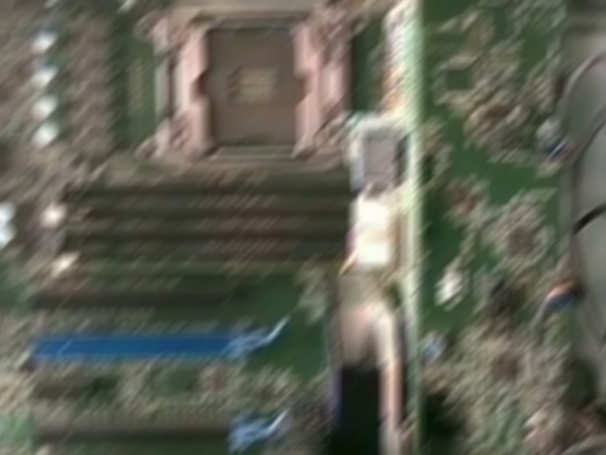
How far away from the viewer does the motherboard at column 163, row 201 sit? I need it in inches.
15.0
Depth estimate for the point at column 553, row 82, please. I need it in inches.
14.7
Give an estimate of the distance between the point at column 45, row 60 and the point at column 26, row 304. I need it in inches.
4.4
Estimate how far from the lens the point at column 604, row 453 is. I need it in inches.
15.3
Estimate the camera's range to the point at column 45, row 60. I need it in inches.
14.9
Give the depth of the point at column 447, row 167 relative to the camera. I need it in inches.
15.0
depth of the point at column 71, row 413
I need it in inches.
15.5
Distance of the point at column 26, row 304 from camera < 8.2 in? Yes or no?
No.
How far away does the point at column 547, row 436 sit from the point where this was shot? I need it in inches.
15.4
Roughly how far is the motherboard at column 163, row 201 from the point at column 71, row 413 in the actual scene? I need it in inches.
4.2
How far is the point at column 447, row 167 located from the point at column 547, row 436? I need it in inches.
5.2
